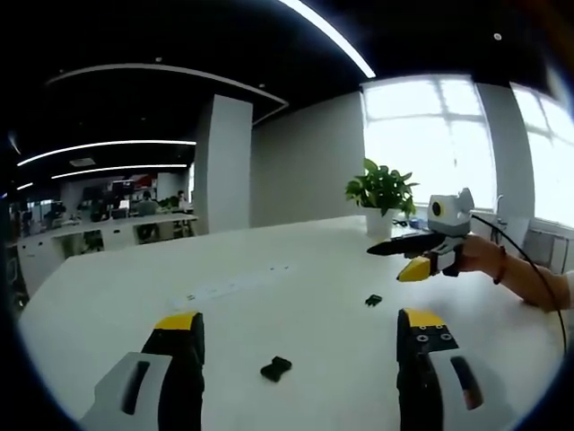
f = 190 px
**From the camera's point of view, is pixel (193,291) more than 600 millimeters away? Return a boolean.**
False

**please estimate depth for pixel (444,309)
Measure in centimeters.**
About 22.0 centimeters

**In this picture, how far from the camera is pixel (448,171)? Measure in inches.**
About 64.2 inches

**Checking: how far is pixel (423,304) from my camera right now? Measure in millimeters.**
About 248 millimeters

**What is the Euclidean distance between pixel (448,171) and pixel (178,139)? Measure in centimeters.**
About 559.3 centimeters

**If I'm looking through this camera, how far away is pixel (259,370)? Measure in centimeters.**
About 14.9 centimeters

